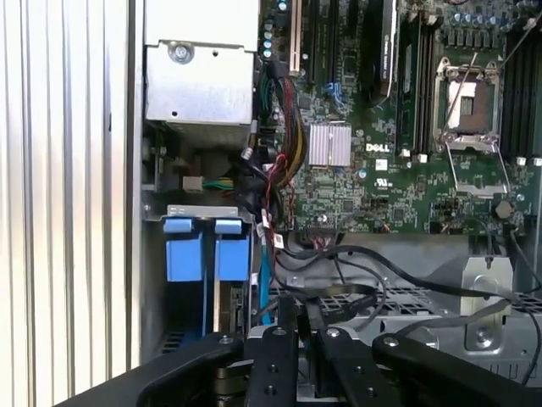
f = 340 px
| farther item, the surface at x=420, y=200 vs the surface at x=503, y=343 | the surface at x=420, y=200 |
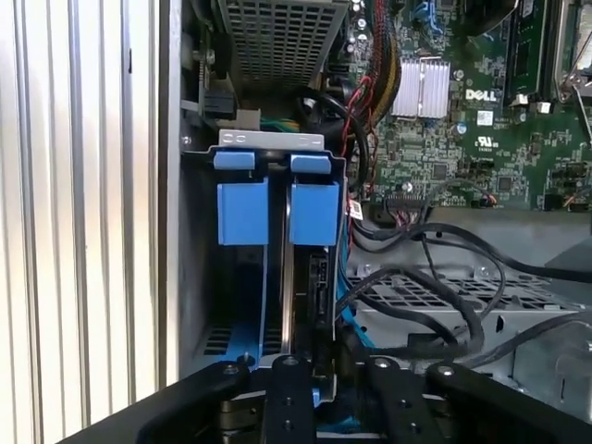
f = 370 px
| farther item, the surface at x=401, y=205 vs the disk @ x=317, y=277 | the surface at x=401, y=205 |
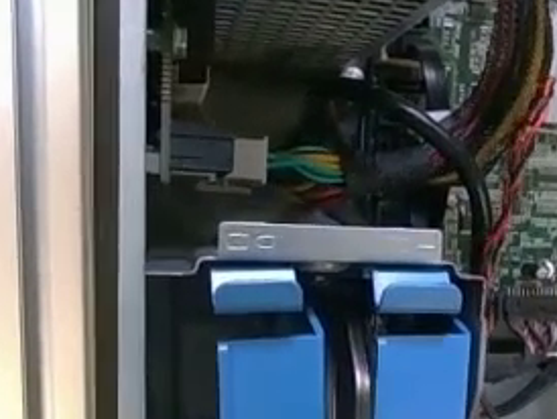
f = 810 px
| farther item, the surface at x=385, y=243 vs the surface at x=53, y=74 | the surface at x=53, y=74 |
